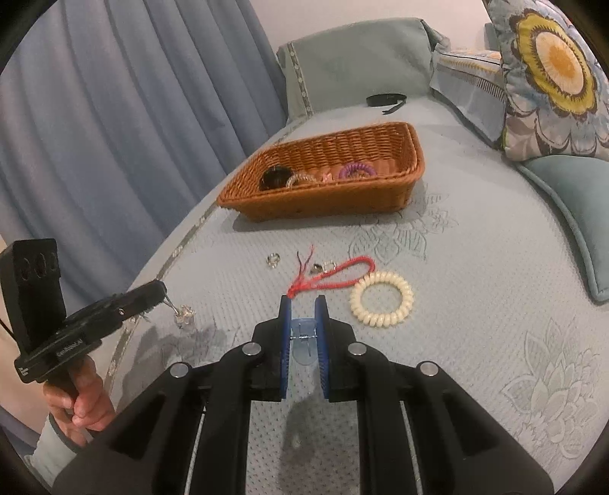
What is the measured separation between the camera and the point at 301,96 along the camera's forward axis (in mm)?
1026

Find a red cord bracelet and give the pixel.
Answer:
[335,277]

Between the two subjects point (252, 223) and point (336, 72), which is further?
point (336, 72)

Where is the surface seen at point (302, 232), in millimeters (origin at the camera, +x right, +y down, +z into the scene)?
(-2, -19, 303)

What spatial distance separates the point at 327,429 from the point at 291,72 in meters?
1.34

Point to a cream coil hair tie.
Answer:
[381, 299]

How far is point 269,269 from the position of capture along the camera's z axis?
0.27 meters

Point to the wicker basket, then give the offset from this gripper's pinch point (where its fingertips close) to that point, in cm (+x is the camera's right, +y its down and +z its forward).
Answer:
(403, 190), offset (10.7, -9.8, 10.4)

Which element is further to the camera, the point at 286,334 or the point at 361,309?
the point at 361,309

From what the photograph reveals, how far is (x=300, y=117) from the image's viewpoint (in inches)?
42.47

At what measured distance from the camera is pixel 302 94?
40.18 inches

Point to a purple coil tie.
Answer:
(355, 167)

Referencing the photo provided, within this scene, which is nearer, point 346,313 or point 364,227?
point 346,313

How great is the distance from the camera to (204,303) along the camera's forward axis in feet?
0.88

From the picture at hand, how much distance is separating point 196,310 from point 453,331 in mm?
278

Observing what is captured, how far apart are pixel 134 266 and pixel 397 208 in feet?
2.10

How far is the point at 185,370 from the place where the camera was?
6.1 cm

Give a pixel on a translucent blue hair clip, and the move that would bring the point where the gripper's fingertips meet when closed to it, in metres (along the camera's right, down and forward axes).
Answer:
(303, 337), offset (-0.001, 0.008, -0.021)

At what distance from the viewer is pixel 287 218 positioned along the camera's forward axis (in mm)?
339

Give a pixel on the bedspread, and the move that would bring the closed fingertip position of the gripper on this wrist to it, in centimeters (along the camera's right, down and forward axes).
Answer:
(495, 304), offset (16.3, 1.3, 1.8)

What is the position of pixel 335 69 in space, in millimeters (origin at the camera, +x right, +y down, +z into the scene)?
(154, -867, 893)

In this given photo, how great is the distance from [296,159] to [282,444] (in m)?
0.43

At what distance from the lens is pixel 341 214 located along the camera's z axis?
11.76 inches
